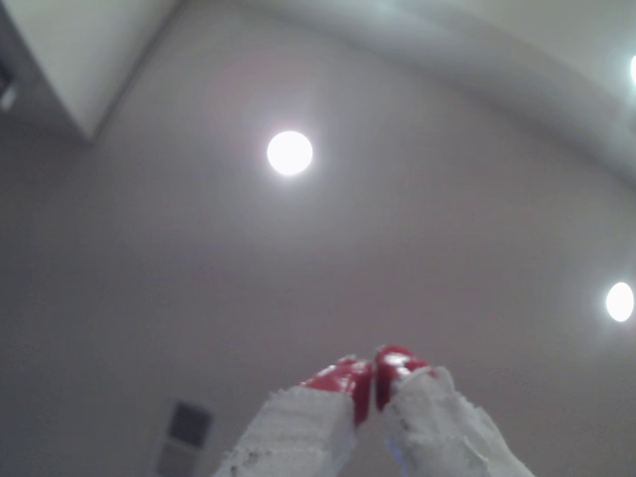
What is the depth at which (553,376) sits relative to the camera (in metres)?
1.04

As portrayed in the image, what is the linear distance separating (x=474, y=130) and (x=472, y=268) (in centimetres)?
29.3

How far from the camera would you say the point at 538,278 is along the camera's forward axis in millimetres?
1070

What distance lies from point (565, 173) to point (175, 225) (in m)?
0.84

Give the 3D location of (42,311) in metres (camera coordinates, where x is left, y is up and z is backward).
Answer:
(0.542, -0.141, -0.936)

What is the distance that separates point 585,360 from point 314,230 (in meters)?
0.67

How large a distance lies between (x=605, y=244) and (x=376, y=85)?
24.96 inches

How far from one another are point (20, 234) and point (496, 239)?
975 mm

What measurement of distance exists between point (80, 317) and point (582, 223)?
3.536 ft

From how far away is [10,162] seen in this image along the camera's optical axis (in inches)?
38.37

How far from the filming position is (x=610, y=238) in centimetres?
110.9

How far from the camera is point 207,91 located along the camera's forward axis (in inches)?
41.06

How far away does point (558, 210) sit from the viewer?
3.604 feet

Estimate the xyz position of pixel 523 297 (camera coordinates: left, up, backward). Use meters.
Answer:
(-0.425, -0.122, -1.059)

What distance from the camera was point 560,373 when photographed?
1.04 m

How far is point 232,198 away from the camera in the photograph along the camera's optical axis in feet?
3.34

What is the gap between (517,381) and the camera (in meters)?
1.03

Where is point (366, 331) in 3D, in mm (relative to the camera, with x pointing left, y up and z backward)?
(-90, -174, -1009)
